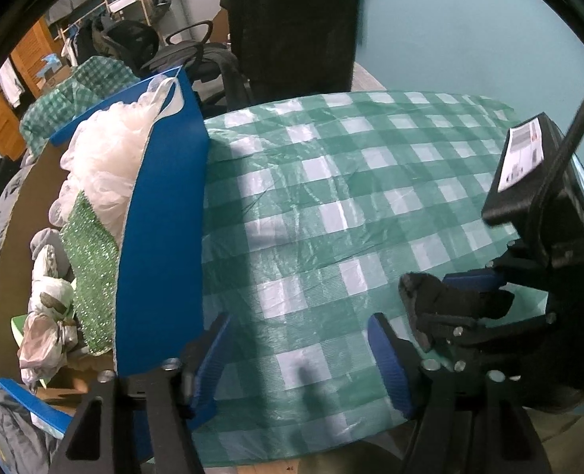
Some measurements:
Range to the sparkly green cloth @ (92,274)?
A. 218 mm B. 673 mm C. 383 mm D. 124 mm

D.

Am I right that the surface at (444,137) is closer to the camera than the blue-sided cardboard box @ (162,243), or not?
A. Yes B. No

B.

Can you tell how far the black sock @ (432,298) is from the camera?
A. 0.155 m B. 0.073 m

A.

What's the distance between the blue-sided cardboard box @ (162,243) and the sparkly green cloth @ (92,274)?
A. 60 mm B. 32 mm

A.

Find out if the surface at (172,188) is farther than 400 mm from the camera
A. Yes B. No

B.

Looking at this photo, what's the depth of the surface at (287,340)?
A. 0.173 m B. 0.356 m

A.

